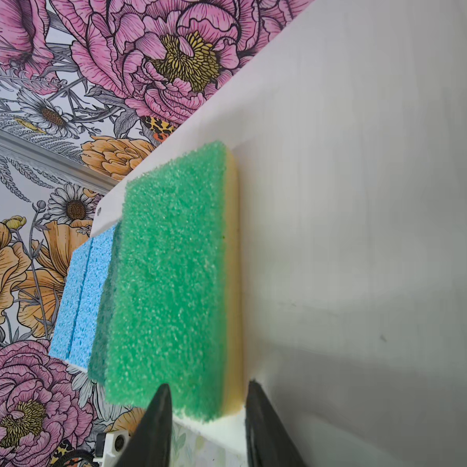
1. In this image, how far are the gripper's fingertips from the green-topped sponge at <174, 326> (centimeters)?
2.9cm
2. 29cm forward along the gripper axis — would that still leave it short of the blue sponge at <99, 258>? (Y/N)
N
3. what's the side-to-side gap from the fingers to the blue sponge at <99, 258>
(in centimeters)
left: 10.9cm
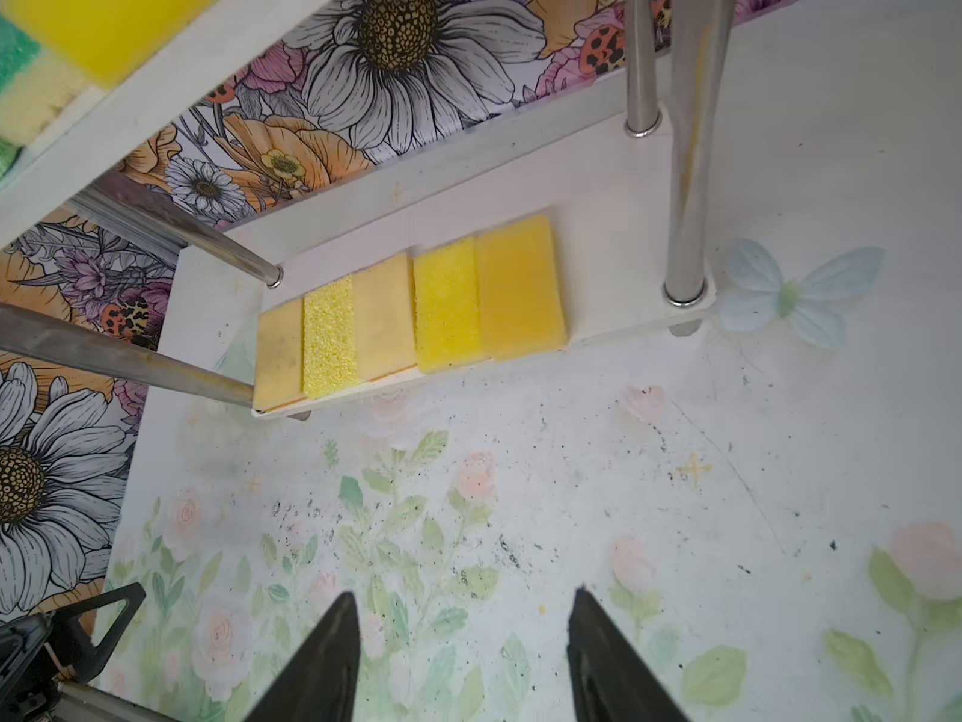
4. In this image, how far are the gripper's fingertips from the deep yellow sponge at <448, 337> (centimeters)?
29.3cm
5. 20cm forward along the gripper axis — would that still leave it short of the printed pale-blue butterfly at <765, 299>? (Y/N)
Y
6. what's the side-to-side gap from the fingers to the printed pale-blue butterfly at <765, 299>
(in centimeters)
right: 25.7cm
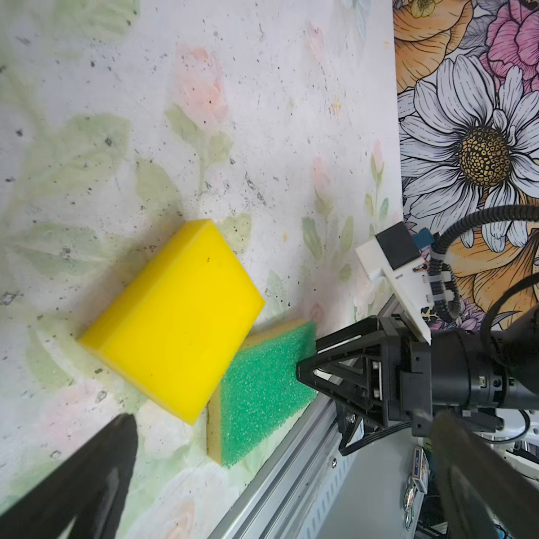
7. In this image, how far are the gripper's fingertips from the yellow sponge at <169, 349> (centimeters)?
8.4cm
